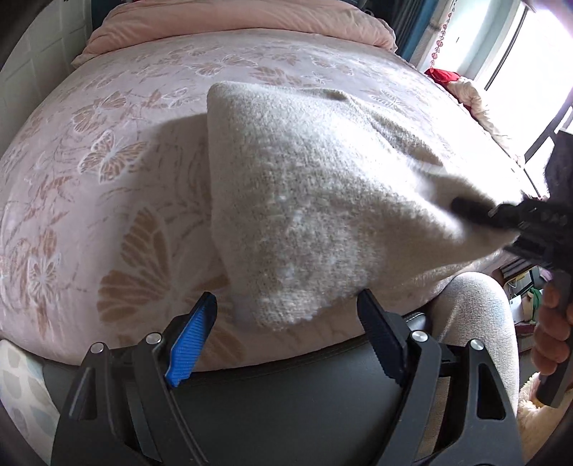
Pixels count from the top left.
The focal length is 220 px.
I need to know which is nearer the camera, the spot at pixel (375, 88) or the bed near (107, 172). The bed near (107, 172) is closest.
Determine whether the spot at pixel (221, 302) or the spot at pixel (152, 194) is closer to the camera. The spot at pixel (221, 302) sits closer.
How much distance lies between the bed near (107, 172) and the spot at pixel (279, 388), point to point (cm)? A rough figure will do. Roughly 27 centimeters.
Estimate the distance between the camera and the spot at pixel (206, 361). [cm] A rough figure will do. It's about 14 centimeters away.
